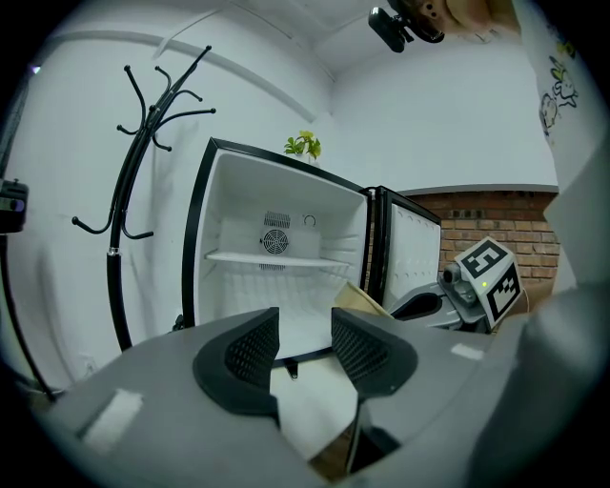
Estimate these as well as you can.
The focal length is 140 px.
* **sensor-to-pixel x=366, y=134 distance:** 0.848 metres
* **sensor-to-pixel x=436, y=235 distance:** 0.463 metres
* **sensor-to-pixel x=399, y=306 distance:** 0.183 metres
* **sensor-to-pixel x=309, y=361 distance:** 0.309 metres
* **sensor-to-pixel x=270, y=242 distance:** 0.457 metres
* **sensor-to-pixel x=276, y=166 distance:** 0.265 metres
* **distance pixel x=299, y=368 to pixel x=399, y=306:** 0.281 metres
